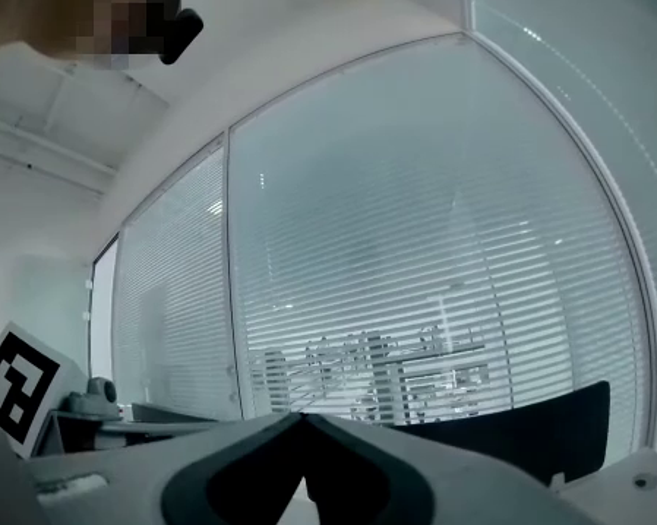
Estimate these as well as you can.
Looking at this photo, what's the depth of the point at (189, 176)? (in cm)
100.2
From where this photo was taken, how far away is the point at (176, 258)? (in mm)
856
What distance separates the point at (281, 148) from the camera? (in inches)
30.9
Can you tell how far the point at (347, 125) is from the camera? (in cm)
70.5
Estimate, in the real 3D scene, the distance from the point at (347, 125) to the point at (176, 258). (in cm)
86.6
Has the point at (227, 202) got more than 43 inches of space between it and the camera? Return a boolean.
False
